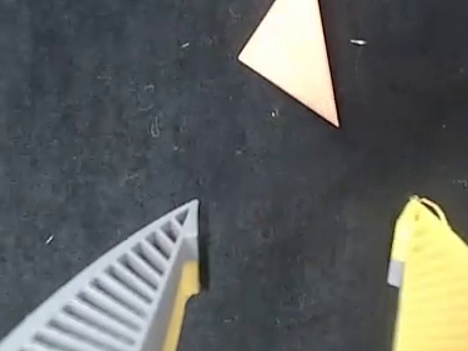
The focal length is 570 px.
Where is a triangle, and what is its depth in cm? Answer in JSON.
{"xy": [293, 50], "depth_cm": 16.3}
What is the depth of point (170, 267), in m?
0.105
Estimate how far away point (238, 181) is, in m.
0.174
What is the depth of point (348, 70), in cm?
16.5
